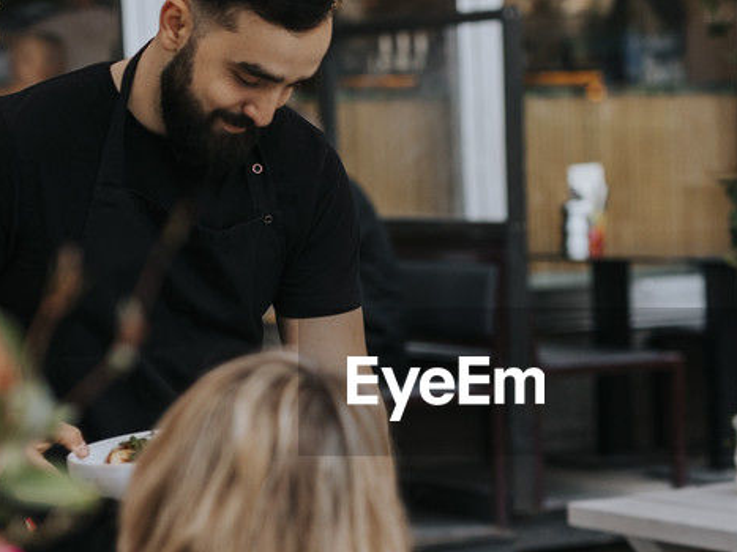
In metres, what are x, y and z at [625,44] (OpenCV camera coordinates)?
(1.02, -0.92, 8.32)

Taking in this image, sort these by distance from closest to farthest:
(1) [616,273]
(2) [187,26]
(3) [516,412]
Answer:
(2) [187,26], (3) [516,412], (1) [616,273]

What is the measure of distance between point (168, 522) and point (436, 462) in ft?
20.0

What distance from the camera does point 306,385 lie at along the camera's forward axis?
4.93 ft

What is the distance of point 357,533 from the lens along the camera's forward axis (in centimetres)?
148

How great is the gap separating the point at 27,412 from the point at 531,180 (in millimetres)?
7155

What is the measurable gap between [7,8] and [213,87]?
490 cm

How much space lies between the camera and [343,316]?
10.2 feet

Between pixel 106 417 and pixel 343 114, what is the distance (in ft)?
14.5

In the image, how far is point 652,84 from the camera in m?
8.37

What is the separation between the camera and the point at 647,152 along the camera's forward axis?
27.3ft

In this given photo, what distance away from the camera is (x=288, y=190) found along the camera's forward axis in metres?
2.99

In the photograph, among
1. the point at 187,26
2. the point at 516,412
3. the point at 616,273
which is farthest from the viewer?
the point at 616,273

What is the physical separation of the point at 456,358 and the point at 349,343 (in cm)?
377

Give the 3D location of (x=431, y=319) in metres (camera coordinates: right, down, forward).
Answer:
(0.21, 0.14, 6.87)

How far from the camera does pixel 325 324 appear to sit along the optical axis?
10.1 ft

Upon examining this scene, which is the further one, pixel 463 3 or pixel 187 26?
pixel 463 3

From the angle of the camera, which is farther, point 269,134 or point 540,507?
point 540,507

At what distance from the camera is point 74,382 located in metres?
2.88

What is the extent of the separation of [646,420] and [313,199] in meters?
5.42

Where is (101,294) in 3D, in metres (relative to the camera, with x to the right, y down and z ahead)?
(-0.35, 0.02, 2.80)

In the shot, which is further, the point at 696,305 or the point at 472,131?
the point at 696,305

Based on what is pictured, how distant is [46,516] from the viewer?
8.95 feet
